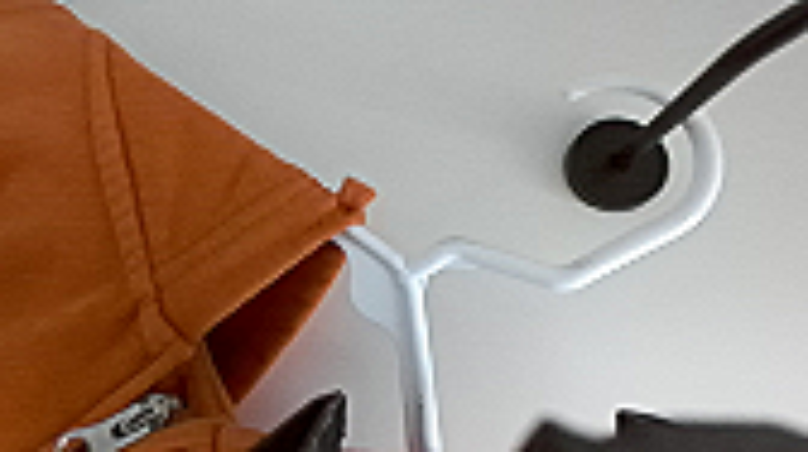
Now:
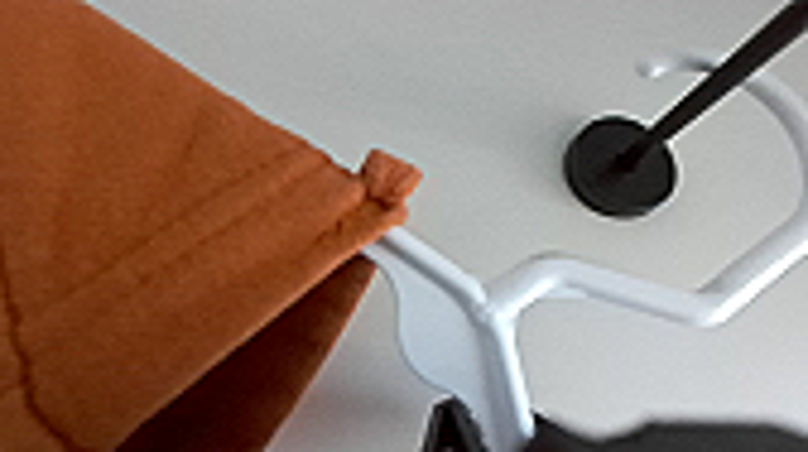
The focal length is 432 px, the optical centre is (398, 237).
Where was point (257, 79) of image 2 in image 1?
[308, 78]
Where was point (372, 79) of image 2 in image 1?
[402, 79]
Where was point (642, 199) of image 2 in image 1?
[633, 194]
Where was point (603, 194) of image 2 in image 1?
[597, 190]
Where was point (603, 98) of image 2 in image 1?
[616, 97]
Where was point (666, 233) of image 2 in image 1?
[655, 228]
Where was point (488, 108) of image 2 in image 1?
[502, 106]
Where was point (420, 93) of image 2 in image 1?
[443, 92]
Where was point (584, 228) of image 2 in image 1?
[575, 219]
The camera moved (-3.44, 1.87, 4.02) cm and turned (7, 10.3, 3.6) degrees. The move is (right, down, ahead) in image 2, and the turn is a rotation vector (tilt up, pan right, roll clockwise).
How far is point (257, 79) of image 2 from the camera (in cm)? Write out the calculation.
Match in image 1: (308, 78)
Lens distortion: small
With the camera's turn undone = (308, 78) rotated by (-7, -10.3, -3.6) degrees = (219, 137)
Shift in y = 137 − 79 = 58 px
Pixels from centre = 137 − 237 = -100 px
Depth = (focal length × move down − pixels from centre × move ahead) / shift = (432 × 1.87 − (-100) × 4.02) / 58 = (807.84 − (-402)) / 58 = 1209.84 / 58 = 20.9 cm
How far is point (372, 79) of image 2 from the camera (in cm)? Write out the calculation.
Match in image 1: (402, 79)
Lens distortion: small
With the camera's turn undone = (402, 79) rotated by (-7, -10.3, -3.6) degrees = (317, 137)
Shift in y = 137 − 79 = 58 px
Pixels from centre = 137 − 237 = -100 px
Depth = (focal length × move down − pixels from centre × move ahead) / shift = (432 × 1.87 − (-100) × 4.02) / 58 = (807.84 − (-402)) / 58 = 1209.84 / 58 = 20.9 cm
